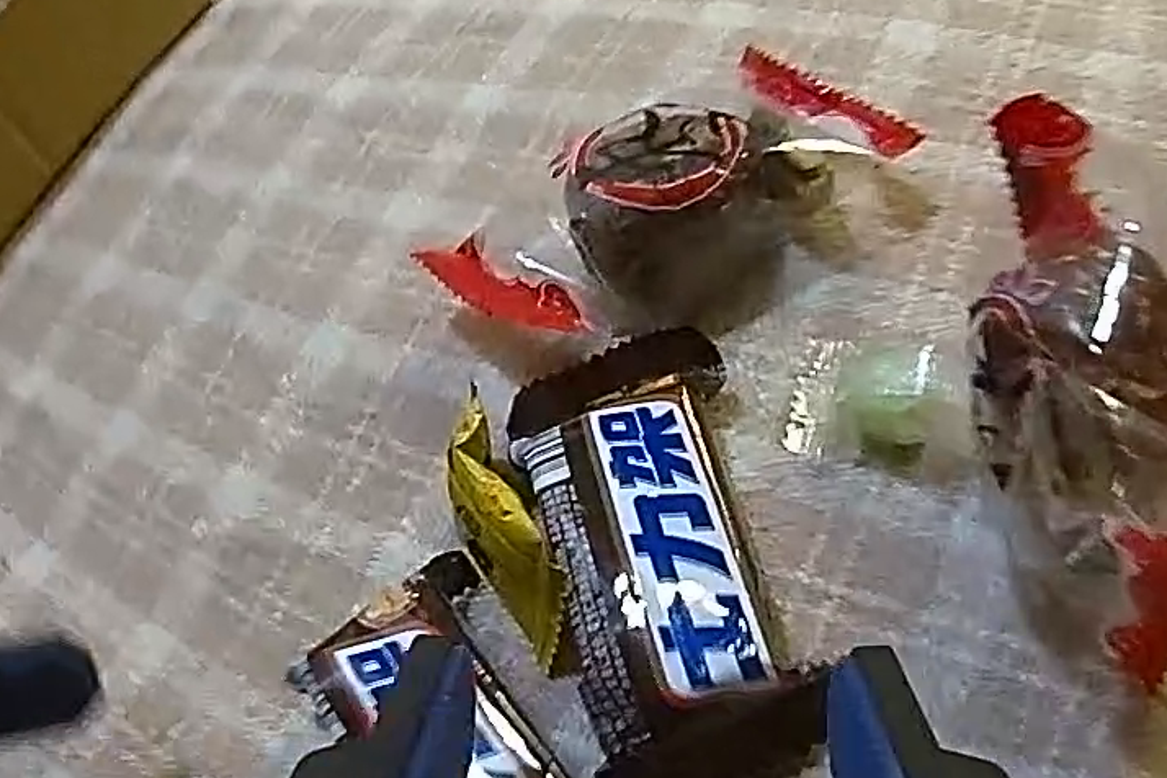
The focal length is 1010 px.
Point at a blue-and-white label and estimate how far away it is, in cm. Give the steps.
Position in the image: (684, 556)
Opposite edges: (628, 562), (735, 531)
Span in the image = √((735 - 628)² + (562 - 531)²) = 111 px
Real span ≈ 1.7 cm
Depth = focal length · real span / span in the image = 1010 · 1.7 / 111 = 15.5 cm
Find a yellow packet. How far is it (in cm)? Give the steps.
Position in the image: (502, 535)
Opposite edges: (454, 431), (560, 658)
Span in the image = √((560 - 454)² + (658 - 431)²) = 251 px
Real span ≈ 4.3 cm
Depth = focal length · real span / span in the image = 1010 · 4.3 / 251 = 17.3 cm
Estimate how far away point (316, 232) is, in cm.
24.0
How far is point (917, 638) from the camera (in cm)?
15.2
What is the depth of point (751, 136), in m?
0.18
